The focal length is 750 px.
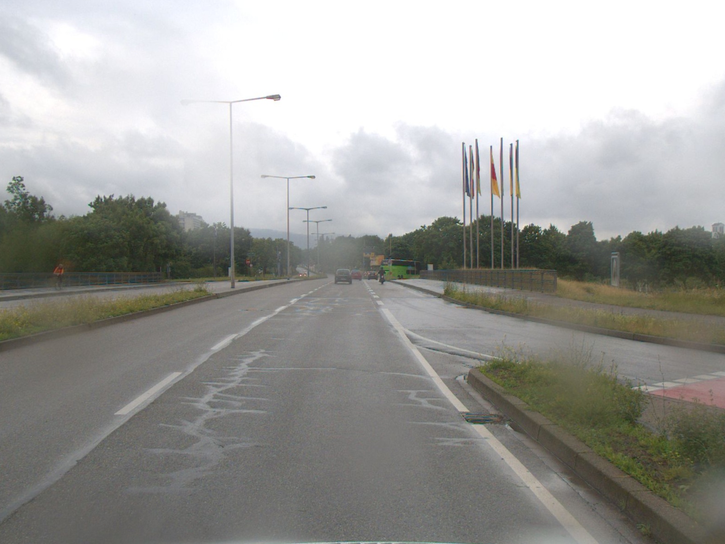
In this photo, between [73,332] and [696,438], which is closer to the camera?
[696,438]

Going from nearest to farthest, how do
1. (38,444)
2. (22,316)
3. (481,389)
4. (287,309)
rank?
(38,444)
(481,389)
(22,316)
(287,309)

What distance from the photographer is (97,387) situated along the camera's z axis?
29.2 feet

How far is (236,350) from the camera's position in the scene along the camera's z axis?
512 inches

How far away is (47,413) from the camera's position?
7.39 m

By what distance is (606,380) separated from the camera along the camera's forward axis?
30.4 feet

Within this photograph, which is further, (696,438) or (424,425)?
(424,425)

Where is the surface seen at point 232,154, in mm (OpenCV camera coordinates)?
(-7374, -6331, 42092)

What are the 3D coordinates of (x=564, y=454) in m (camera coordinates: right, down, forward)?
(1.69, 1.46, 6.31)

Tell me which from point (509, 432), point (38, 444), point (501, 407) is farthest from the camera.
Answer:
point (501, 407)

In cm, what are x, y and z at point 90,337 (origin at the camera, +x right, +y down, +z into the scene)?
(-544, 125, 1476)

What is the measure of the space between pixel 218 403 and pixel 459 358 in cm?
548

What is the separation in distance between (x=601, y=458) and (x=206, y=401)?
4.23 meters

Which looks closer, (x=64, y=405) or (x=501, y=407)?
(x=64, y=405)

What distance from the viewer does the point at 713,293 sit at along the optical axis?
26.3 m

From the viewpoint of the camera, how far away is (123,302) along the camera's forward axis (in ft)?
67.8

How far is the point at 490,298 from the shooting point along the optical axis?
94.6 ft

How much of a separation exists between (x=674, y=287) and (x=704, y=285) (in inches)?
48.1

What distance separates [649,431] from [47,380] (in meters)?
7.05

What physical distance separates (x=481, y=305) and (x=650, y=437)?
22.6 metres

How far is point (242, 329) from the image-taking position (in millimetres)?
17196

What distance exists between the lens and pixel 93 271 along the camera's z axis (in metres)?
74.6

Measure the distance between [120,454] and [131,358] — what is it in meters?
5.97
